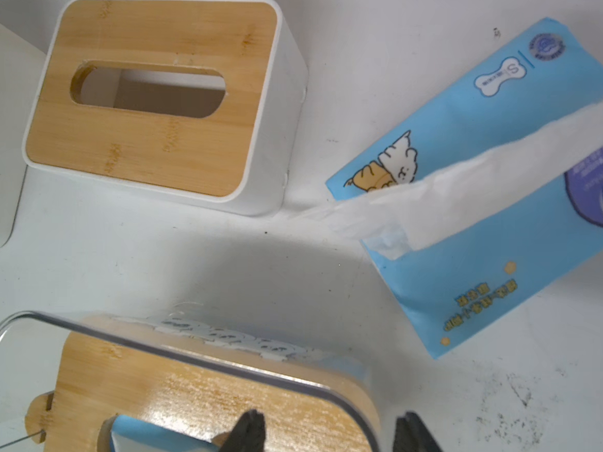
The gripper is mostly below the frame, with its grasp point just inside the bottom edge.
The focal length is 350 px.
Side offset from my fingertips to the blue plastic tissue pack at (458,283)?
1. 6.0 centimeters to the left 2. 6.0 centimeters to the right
2. 6.0 centimeters to the right
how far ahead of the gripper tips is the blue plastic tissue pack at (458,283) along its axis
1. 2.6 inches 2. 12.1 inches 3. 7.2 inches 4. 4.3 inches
1. 2.6 inches
